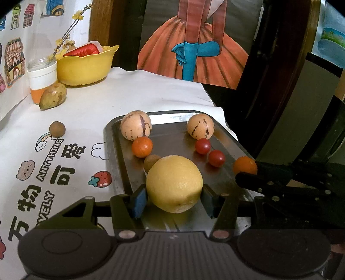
Find the distance between the mango at pixel column 53, row 96 and the camera.
1. 25.7 cm 2. 51.7 cm 3. 209.4 cm 4. 104.0 cm
Answer: 1
How far away from the viewer does point column 80, row 137 sit?
1. 10.9 cm 2. 47.9 cm 3. 22.9 cm 4. 5.2 cm
Answer: 3
what depth is the table at pixel column 134, row 92 at
1. 55.2 cm 2. 38.1 cm
Answer: 2
Give me the range from the camera to point column 124, row 19.
1. 53.0 cm 2. 112.6 cm
Answer: 1
Roughly how much farther back than the metal tray at pixel column 117, row 155 is point column 299, row 153?
1. 12.5 cm 2. 20.9 cm 3. 34.9 cm
Answer: 3
am i right that the big yellow citrus at pixel column 175, row 184 is further from camera than the yellow bowl at pixel column 85, row 66
1. Yes 2. No
Answer: 2
distance from the table at pixel column 134, row 92 to the brown ball at pixel column 57, row 129?
1. 12.0 cm 2. 22.6 cm
Answer: 2
Give me the depth of the brown ball at pixel column 57, row 129.
1. 36.2 cm 2. 11.6 cm 3. 64.0 cm 4. 20.5 cm
Answer: 4
